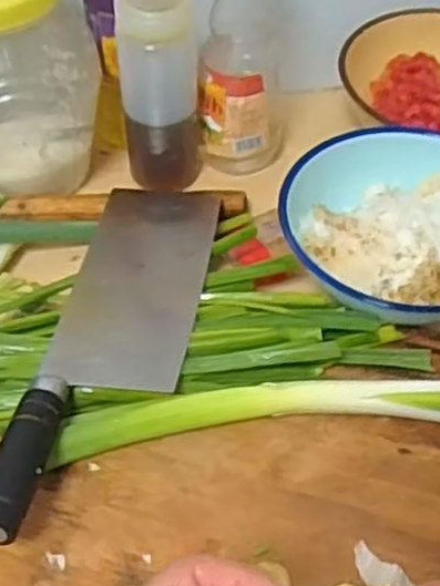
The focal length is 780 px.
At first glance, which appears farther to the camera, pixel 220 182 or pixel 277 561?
pixel 220 182

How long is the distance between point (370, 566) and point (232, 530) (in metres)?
0.081

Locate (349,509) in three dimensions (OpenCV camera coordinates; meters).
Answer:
(0.076, 0.127, 0.448)

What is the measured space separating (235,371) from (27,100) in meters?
0.237

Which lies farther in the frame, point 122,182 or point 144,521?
point 122,182

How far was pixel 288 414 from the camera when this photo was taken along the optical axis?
0.489 metres

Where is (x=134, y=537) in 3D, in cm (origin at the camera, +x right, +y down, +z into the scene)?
(-4.9, 14.1, 43.9)

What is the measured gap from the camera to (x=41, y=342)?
1.656ft

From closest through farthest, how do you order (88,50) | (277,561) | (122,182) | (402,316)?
1. (277,561)
2. (402,316)
3. (88,50)
4. (122,182)

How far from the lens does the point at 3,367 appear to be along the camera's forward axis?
48.6cm

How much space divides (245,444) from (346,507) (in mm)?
73

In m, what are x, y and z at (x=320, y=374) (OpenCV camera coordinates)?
(0.065, 0.053, 0.501)

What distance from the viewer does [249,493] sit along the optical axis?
0.458 m

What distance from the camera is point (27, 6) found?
519 millimetres

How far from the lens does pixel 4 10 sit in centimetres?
51.3

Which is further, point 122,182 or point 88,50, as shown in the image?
point 122,182

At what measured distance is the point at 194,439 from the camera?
0.479m

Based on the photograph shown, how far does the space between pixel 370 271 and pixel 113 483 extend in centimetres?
22.3

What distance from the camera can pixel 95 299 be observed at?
0.520 metres

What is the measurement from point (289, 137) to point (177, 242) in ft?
0.577

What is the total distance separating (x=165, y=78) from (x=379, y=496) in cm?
32.7

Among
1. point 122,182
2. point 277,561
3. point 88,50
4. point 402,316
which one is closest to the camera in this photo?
point 277,561

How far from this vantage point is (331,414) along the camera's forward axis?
49.1 centimetres
